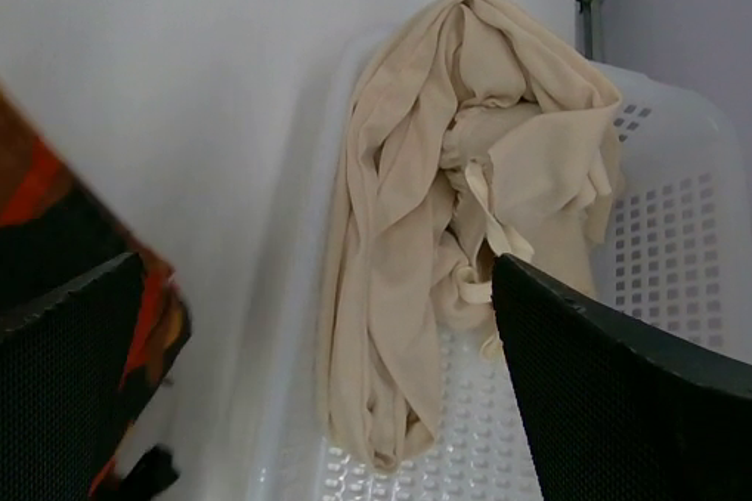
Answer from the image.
Q: Suppose someone pokes the white basket at 674,265 so it slides right in the picture; does it go away from the centre or toward the centre of the frame?
A: away from the centre
Q: With sorted(objs, key=lambda o: -o.x), would the white basket at 674,265 appear before or after a detection at the image's centre column?
A: before
